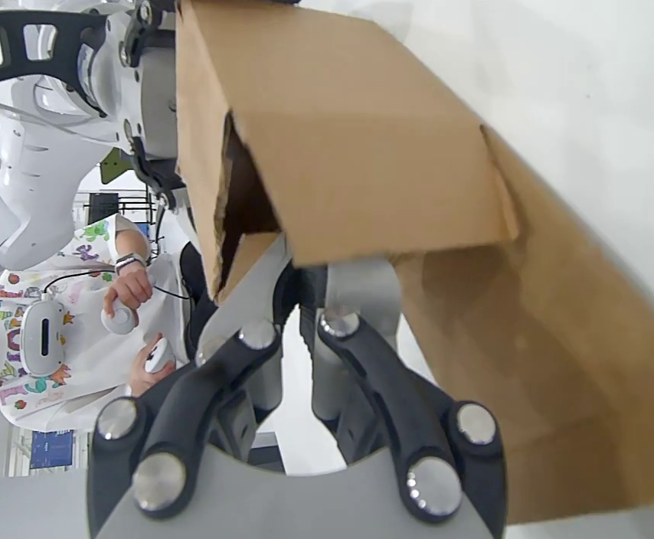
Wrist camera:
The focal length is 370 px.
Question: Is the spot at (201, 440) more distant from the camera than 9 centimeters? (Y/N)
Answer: N

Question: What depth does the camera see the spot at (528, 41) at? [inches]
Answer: Maybe 4 inches.

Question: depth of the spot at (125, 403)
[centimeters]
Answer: Somewhere near 7 centimeters.

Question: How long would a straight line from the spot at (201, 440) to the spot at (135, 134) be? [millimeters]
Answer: Best guess: 174 millimeters.

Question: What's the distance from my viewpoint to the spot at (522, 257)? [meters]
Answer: 0.10 meters.

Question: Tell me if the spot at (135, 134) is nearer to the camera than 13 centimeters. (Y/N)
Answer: N

